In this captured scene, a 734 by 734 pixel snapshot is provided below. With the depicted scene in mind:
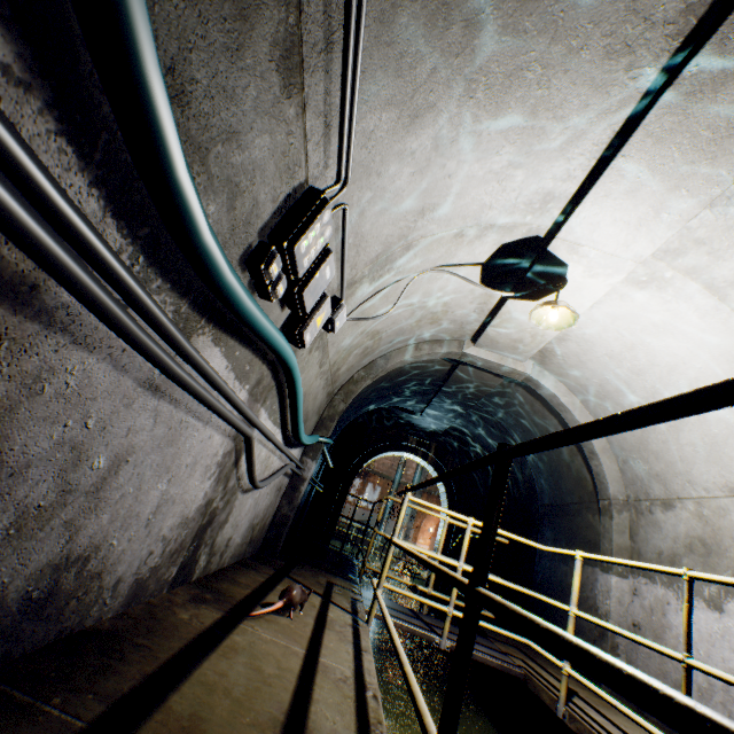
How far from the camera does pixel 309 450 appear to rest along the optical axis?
5.09 m

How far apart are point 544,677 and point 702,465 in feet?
9.29

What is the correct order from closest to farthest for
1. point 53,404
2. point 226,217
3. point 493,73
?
point 53,404
point 226,217
point 493,73

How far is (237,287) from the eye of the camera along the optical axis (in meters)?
1.41

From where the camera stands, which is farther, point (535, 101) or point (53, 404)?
point (535, 101)

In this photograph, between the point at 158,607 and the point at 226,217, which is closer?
the point at 226,217

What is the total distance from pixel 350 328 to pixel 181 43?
317 centimetres

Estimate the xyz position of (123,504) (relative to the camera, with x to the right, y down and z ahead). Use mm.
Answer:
(-1016, 571, 1530)

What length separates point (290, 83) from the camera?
55.4 inches

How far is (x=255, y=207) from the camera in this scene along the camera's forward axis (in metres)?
1.61

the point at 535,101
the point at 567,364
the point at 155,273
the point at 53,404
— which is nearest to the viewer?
the point at 53,404

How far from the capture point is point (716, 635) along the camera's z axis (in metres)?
3.48

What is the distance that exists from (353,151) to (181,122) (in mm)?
1246

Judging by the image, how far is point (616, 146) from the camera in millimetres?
2742

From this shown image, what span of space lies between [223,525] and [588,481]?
5569 millimetres

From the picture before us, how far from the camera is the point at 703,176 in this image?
2.62 metres

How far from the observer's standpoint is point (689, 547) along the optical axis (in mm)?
4008

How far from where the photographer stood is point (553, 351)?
17.3ft

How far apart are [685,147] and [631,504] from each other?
4.39 m

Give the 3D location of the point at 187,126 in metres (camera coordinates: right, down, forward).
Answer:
(-0.52, -0.70, 1.07)

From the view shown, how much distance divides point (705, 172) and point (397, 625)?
15.9 feet

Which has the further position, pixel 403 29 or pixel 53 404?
pixel 403 29

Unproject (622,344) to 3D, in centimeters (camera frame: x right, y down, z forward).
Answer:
(305, -27, 438)
